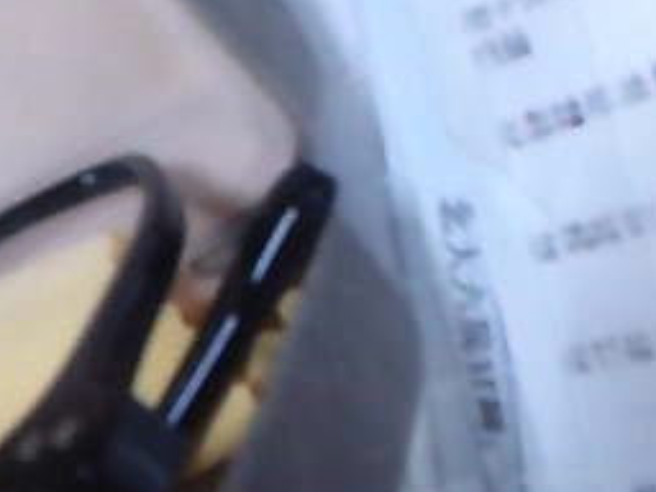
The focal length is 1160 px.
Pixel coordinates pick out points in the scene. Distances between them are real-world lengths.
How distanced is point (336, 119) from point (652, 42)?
30 millimetres

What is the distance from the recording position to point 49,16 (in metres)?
0.116

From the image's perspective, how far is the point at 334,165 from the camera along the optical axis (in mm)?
112

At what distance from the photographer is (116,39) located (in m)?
0.115

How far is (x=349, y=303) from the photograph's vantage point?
0.328 ft

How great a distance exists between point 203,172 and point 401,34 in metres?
0.025

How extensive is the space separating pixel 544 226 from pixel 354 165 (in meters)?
0.019

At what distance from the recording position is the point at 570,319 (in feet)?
0.332

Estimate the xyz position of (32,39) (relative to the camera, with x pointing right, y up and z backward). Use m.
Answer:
(-0.030, 0.021, -0.118)

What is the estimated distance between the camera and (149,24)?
0.113 meters

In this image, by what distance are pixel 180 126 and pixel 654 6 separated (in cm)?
4.6

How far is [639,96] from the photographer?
9.6cm

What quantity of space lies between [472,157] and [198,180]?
0.096ft

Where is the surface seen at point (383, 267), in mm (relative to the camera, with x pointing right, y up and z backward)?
(5, -2, -109)

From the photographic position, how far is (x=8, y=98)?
0.122m

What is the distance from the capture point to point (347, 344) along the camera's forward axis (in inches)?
3.81

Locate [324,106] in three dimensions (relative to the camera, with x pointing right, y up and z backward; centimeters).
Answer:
(0.0, 1.3, -11.0)
